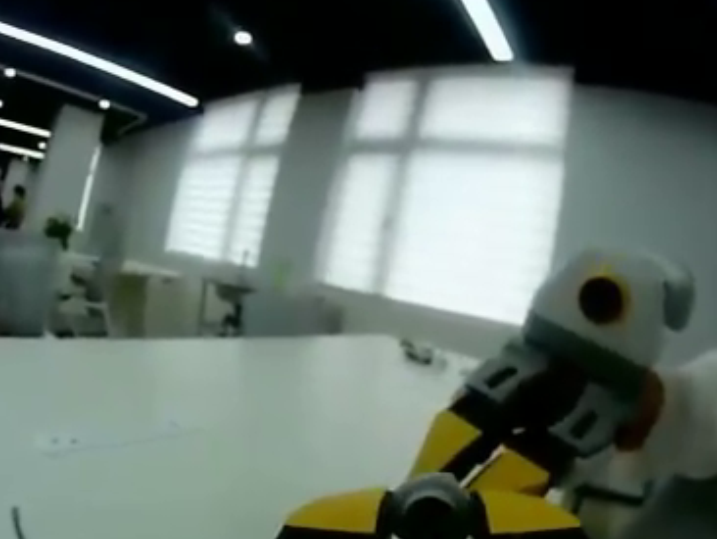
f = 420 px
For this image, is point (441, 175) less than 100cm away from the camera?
No.

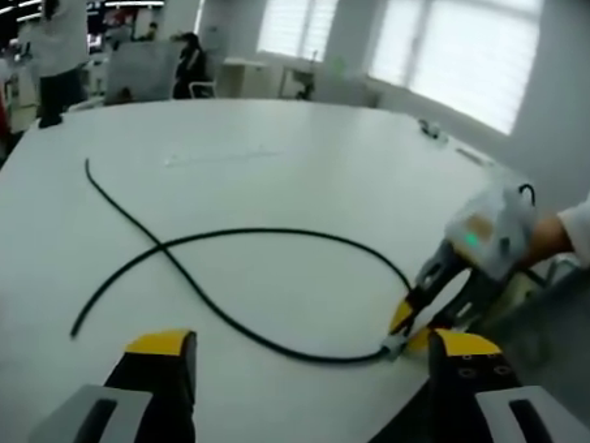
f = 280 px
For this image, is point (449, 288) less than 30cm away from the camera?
No.

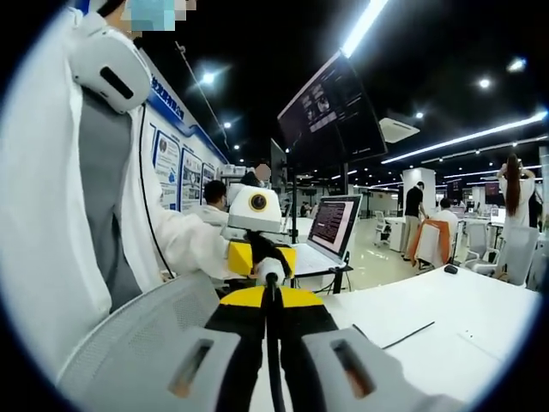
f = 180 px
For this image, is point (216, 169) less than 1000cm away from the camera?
Yes.

